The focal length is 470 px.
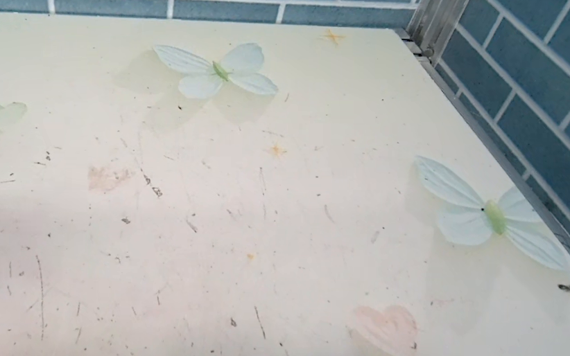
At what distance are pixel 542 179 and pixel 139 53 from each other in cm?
38.6

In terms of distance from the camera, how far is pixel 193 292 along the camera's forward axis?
0.261m

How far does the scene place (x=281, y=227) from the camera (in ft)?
1.031

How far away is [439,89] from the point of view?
492mm

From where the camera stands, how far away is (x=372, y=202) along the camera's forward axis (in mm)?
355

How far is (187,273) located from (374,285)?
115mm

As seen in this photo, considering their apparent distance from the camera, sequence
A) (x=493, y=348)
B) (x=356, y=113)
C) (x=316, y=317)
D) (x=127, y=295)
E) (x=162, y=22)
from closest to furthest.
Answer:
(x=127, y=295), (x=316, y=317), (x=493, y=348), (x=356, y=113), (x=162, y=22)

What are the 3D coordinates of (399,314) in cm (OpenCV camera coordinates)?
(6.3, 7.6, 29.2)

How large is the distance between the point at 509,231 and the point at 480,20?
0.277m

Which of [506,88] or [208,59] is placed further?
[506,88]

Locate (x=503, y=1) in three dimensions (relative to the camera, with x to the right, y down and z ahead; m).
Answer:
(0.208, -0.164, 0.537)

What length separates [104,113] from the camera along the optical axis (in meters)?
0.350

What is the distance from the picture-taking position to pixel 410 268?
1.049ft

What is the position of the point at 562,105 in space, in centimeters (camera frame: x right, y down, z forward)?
(23.2, -5.7, 47.3)

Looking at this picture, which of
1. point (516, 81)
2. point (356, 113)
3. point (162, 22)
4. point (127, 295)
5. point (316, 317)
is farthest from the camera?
point (516, 81)

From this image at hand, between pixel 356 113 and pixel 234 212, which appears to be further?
pixel 356 113

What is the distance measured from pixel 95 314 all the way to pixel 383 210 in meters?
0.210

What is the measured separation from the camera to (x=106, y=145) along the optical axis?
324 millimetres

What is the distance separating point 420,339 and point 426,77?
11.38 inches

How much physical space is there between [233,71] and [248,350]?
0.258m

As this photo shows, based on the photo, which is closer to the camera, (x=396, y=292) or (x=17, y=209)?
(x=17, y=209)

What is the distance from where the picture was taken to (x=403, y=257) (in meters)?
0.324

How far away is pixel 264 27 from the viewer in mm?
505
